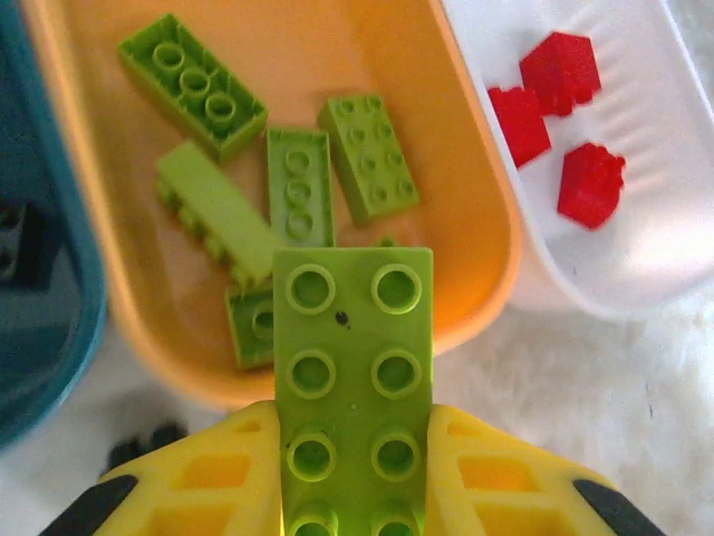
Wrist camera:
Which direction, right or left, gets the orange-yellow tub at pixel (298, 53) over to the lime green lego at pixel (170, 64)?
left
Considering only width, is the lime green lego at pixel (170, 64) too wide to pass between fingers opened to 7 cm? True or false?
false
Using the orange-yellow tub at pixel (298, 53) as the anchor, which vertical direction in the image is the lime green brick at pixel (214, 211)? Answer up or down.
down
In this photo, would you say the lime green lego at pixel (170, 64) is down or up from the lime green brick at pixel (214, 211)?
up
